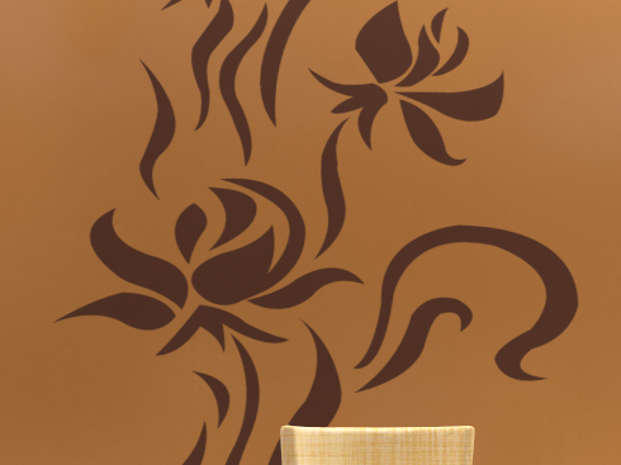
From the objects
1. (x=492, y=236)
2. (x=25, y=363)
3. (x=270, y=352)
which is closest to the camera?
(x=25, y=363)

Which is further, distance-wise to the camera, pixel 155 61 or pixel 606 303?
pixel 606 303

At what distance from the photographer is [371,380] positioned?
14.2 feet

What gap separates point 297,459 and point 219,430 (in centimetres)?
70

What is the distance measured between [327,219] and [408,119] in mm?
509

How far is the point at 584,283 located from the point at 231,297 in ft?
4.80

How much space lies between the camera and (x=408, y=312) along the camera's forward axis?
4.37 metres

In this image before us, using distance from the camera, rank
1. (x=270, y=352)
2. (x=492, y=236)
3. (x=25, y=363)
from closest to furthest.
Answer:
(x=25, y=363) < (x=270, y=352) < (x=492, y=236)

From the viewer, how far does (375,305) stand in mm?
4332

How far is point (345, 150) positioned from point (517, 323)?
0.99 m

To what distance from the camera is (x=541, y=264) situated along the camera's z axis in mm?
4534

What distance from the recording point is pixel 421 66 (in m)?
4.41

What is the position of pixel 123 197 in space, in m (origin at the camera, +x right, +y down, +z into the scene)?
(-0.68, -0.13, 4.07)

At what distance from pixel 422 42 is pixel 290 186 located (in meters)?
0.77

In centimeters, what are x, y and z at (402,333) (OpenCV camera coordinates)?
(35, 39, 436)

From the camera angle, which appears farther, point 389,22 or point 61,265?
point 389,22

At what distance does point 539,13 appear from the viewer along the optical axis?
4558 mm

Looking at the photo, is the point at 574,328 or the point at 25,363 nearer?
the point at 25,363

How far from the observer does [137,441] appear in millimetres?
4056

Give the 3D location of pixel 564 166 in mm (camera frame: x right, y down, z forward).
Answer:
(1016, -262, 4572)

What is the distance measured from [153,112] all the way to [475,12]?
134cm

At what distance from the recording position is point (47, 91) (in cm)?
400

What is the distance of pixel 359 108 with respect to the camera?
433 cm
